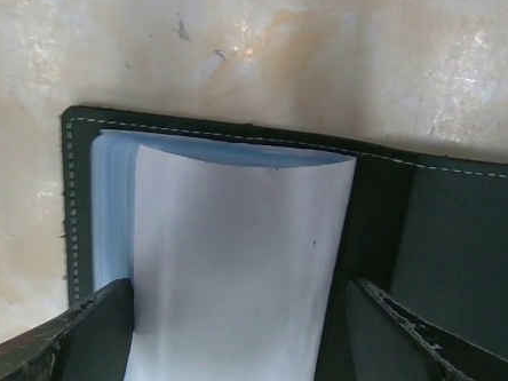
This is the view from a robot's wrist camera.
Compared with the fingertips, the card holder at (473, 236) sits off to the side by 65 millimeters to the right.
